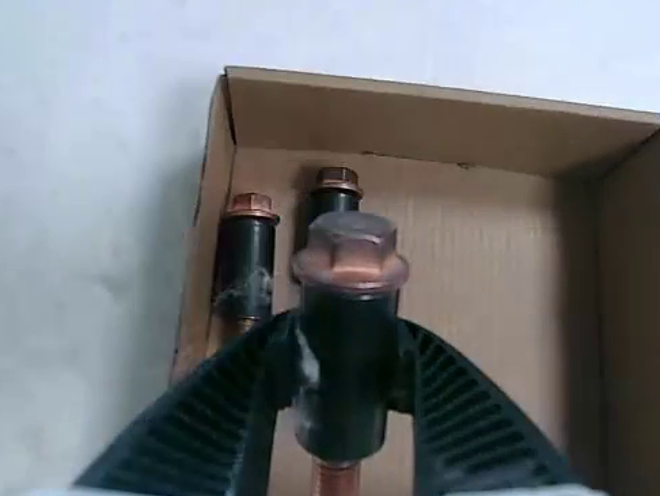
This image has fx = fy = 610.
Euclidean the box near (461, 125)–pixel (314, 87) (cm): 6
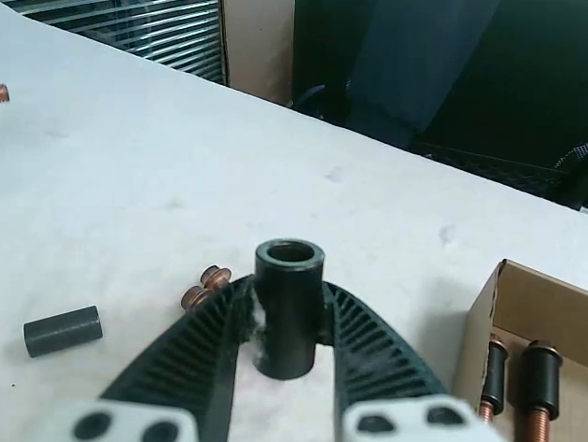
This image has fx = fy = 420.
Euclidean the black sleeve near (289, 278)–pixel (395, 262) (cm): 21
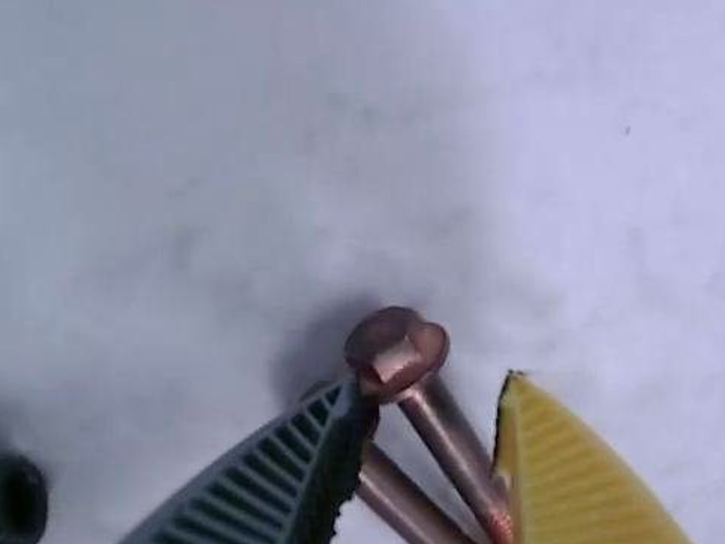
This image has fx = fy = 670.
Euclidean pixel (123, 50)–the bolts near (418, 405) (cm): 9
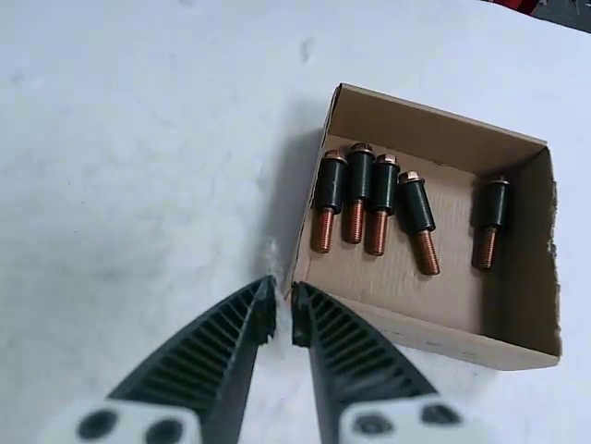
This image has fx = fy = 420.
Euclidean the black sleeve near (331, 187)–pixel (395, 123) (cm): 7
